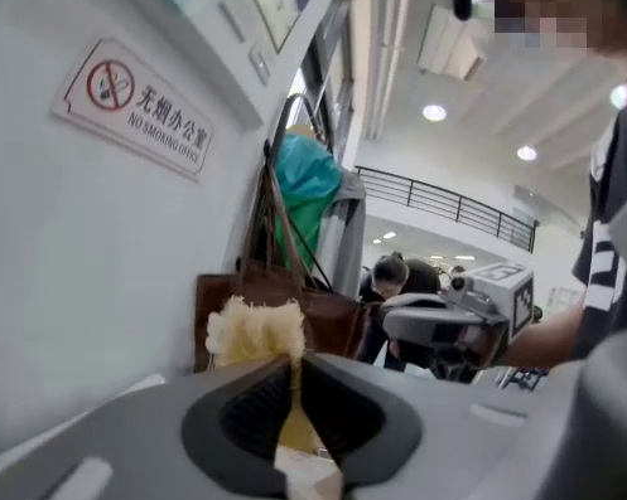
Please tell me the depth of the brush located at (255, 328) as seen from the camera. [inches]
It's roughly 4.3in from the lens.
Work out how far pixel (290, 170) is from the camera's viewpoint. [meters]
I'd estimate 0.533m.
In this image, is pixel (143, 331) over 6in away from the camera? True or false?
true
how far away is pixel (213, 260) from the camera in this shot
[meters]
About 0.396m.
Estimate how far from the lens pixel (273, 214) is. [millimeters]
Close to 452mm.
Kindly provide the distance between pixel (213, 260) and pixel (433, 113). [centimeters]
About 557.5cm, straight-line.
